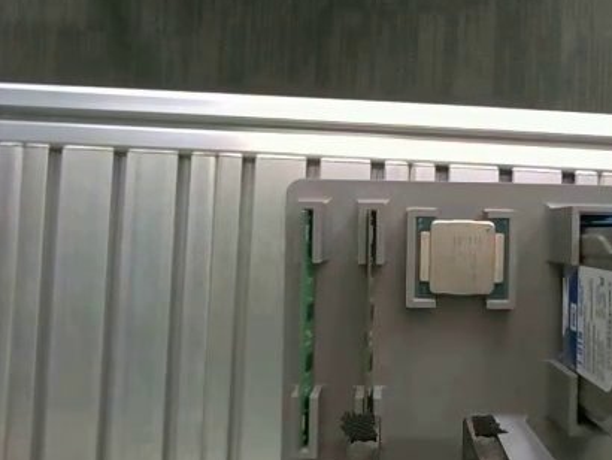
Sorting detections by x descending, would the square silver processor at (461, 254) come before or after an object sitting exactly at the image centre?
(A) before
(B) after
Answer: (A) before
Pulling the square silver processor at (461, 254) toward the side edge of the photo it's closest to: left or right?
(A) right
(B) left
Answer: (A) right
